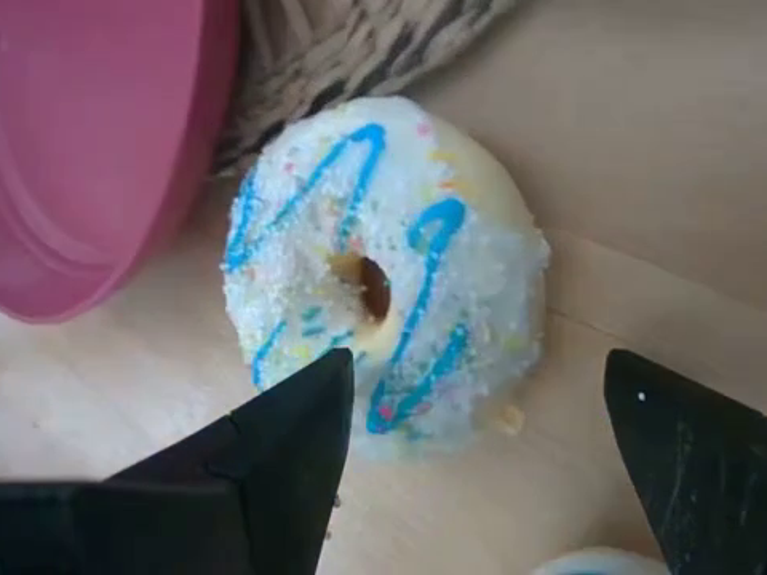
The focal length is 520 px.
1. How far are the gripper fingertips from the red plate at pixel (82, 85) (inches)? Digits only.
7.5
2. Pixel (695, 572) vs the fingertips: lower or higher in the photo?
lower
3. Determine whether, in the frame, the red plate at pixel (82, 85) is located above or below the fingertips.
above
